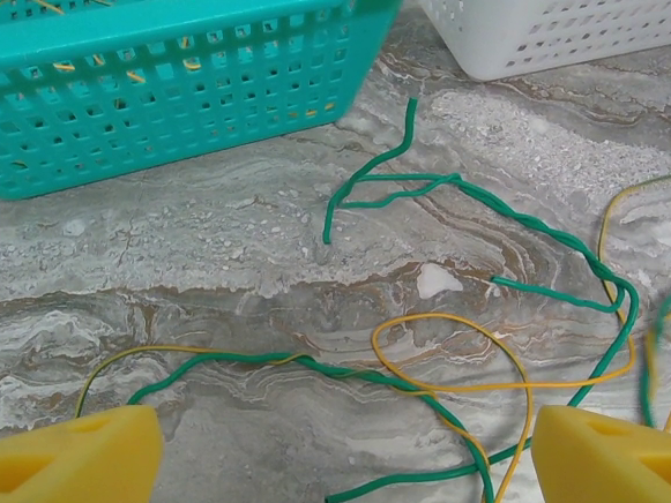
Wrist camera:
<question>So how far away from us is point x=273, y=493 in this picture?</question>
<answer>Close to 6.7 in.</answer>
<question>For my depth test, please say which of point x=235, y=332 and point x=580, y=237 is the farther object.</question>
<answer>Point x=580, y=237.</answer>
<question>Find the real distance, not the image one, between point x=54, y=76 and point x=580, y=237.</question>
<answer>About 9.4 in, straight-line.</answer>
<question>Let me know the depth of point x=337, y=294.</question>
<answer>The depth is 8.3 in.</answer>
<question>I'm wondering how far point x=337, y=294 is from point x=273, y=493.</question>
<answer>That's roughly 3.4 in.</answer>
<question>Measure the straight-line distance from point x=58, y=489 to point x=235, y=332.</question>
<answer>The distance is about 5.4 in.</answer>
